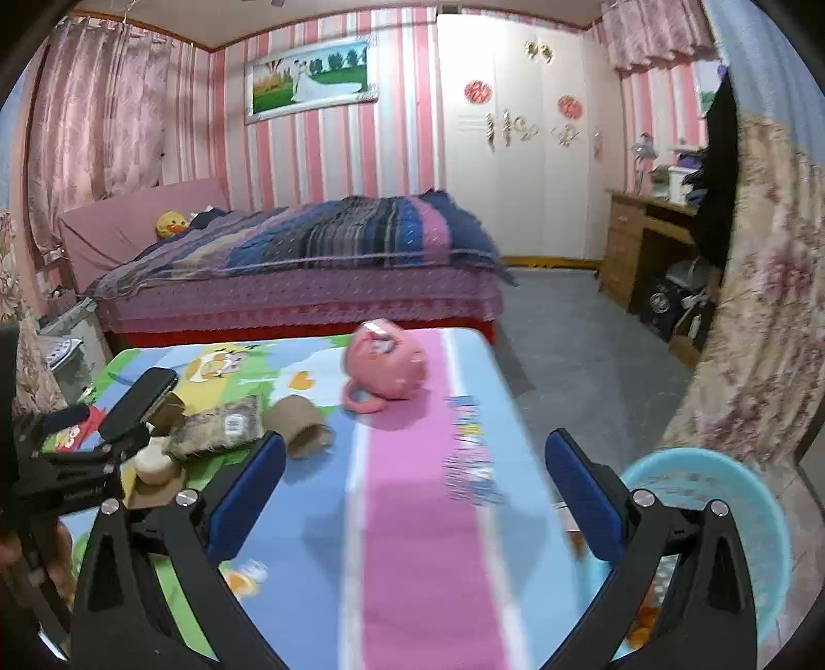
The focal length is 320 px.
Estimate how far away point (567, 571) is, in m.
0.166
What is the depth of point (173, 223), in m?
1.775
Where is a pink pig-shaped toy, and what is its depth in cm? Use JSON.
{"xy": [385, 361], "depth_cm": 31.9}
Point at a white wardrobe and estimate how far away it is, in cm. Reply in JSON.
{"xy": [534, 173], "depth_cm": 208.2}
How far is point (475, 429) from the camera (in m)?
0.303
